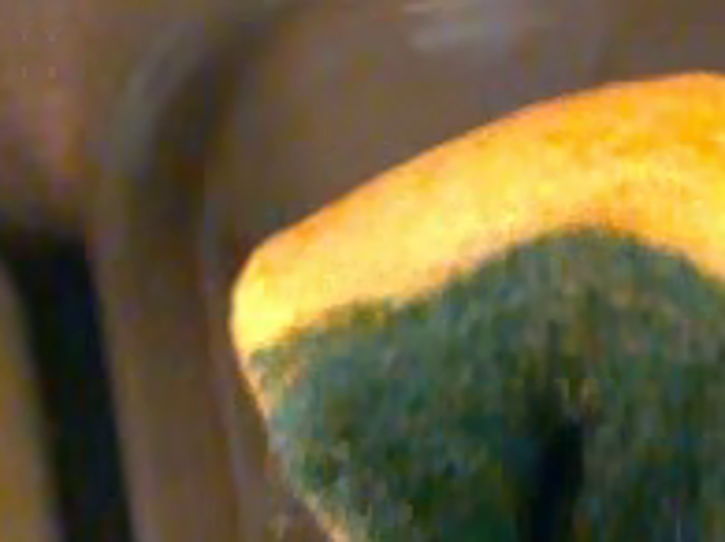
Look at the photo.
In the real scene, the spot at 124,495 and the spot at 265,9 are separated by 4 inches, point to point.
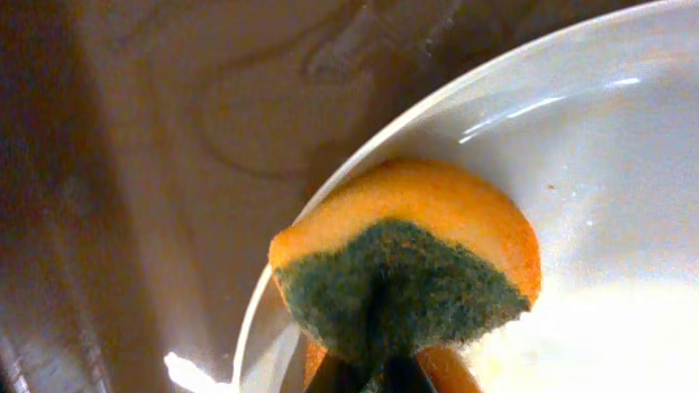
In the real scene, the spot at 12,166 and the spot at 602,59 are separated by 6 inches, point to point.
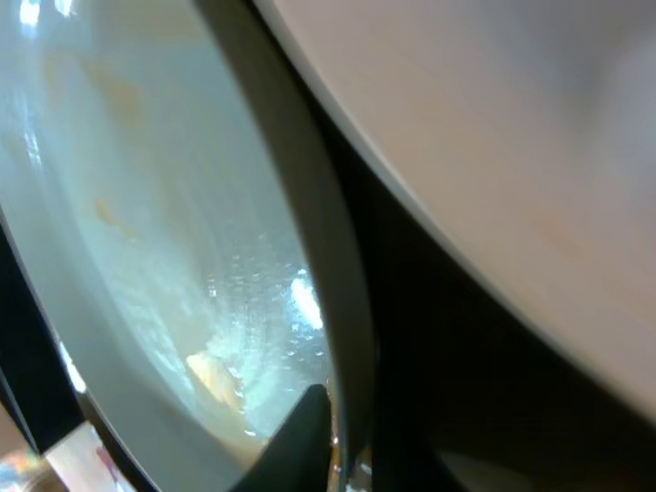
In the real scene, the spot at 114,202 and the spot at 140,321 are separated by 2 inches, point to point.
